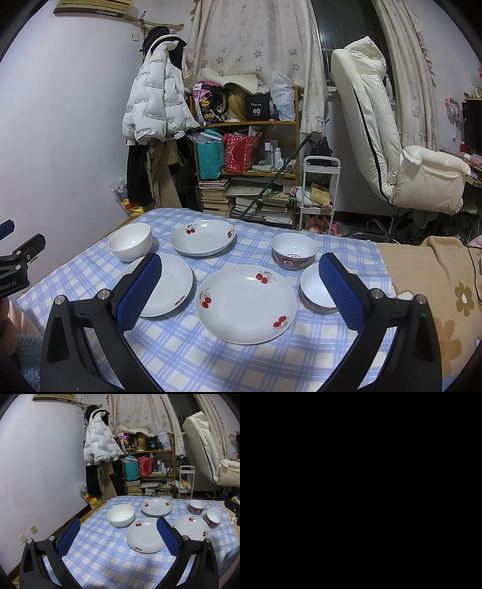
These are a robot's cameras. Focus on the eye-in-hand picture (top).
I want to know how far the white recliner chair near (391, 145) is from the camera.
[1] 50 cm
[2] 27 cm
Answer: 1
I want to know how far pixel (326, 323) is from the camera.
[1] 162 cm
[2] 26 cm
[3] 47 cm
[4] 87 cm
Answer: 2
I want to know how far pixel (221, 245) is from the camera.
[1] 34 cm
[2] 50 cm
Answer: 2
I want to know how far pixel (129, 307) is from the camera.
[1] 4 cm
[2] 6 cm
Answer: 2
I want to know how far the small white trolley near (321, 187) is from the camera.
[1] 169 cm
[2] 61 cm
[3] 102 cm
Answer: 3
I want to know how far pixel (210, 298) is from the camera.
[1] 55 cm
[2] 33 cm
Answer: 2
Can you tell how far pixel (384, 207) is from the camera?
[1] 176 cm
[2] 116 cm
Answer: 2
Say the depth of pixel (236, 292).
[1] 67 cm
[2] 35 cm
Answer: 2
